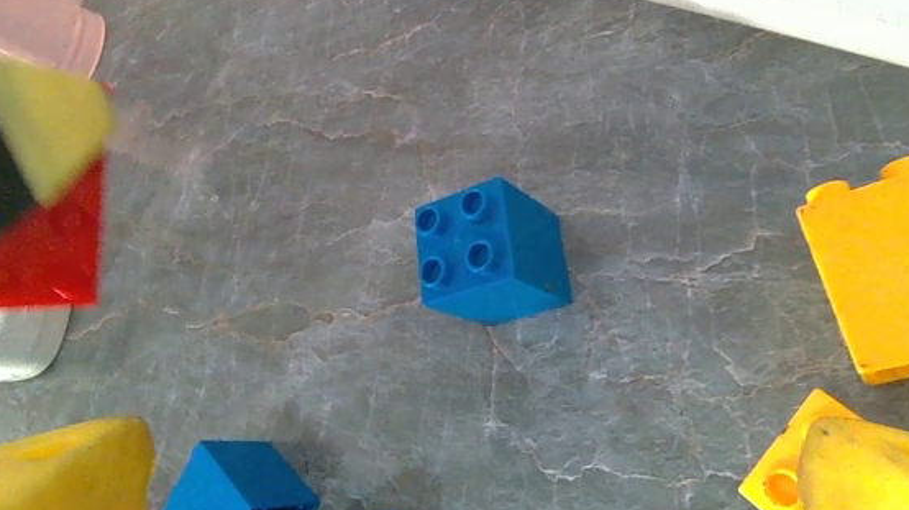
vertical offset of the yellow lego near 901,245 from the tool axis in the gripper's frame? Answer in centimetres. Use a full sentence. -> From the hand camera's perspective, the yellow lego near 901,245 is offset from the gripper centerline by 0.7 centimeters up.
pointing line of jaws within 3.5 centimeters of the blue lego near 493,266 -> yes
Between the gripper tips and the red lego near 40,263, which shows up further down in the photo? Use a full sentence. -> The gripper tips are further down in the photo.
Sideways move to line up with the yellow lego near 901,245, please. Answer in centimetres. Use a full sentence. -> The lateral offset of the yellow lego near 901,245 from the gripper fingertips is 8.9 centimeters to the right.
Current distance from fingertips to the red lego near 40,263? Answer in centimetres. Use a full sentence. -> Measured at the fingertips, my distance to the red lego near 40,263 is 13.5 centimeters.
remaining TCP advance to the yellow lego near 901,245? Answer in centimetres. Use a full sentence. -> Ignoring sideways offset, the yellow lego near 901,245 is ahead of the fingertips along the approach axis by 4.8 centimeters.
